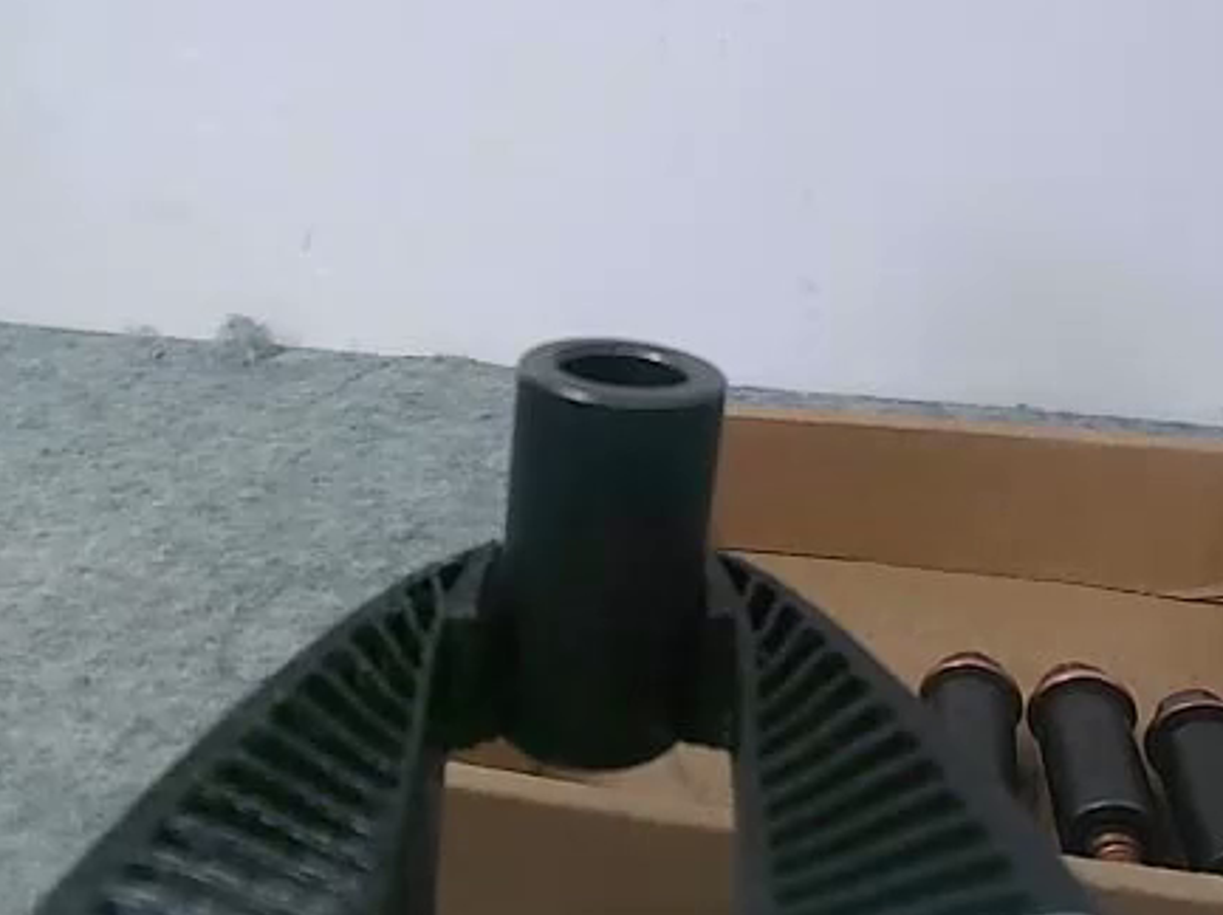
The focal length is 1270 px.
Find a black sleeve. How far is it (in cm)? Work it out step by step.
Position in the image: (617, 515)
Edges: (590, 766), (620, 341)
Apparent size = sqrt((620 - 590)^2 + (766 - 341)^2) = 426 px
Physical size ≈ 3.9 cm
Depth = focal length * physical size / apparent size = 1270 * 3.9 / 426 = 11.6 cm
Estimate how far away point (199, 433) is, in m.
0.458
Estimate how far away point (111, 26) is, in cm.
52.8
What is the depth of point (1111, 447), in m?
0.323
